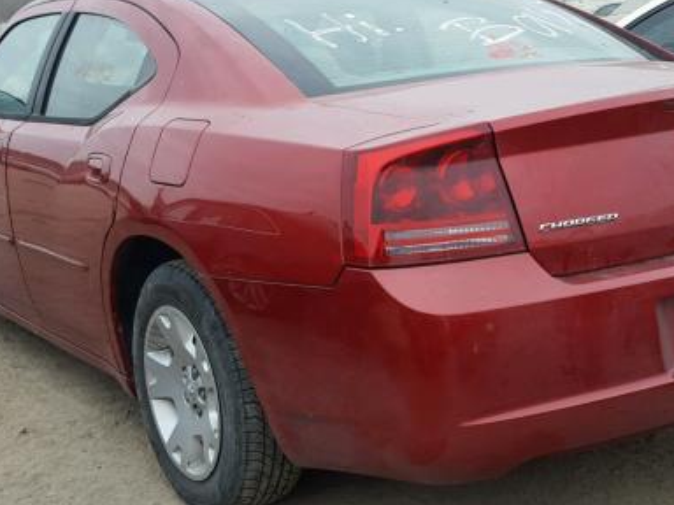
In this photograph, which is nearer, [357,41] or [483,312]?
[483,312]

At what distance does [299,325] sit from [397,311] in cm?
31

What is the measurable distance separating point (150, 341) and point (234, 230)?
724 mm

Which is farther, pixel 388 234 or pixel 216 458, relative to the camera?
pixel 216 458

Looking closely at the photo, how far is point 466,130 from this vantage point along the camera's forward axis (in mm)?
2400

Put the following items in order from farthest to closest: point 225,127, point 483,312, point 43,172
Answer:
1. point 43,172
2. point 225,127
3. point 483,312

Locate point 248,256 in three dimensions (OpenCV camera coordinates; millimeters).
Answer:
(-207, 10, 2681)

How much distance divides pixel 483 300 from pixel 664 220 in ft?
1.63

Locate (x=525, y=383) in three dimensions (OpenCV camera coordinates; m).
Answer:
(0.40, 0.28, 2.38)

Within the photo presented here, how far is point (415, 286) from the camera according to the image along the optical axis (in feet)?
7.72

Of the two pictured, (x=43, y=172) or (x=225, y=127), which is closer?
(x=225, y=127)

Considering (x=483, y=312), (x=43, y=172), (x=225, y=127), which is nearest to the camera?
(x=483, y=312)

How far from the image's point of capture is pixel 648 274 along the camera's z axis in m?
2.47

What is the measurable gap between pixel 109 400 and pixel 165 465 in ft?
3.24

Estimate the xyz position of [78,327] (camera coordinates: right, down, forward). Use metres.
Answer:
(-0.84, 0.24, 3.77)

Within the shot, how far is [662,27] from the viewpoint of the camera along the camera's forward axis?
225 inches

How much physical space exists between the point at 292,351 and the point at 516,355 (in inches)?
21.6

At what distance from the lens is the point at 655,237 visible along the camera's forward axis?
8.23 feet

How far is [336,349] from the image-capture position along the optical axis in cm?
250

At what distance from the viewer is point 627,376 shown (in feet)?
8.03

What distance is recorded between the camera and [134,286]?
11.4ft

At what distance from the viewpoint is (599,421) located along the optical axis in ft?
8.00

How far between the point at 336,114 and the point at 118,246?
92 cm
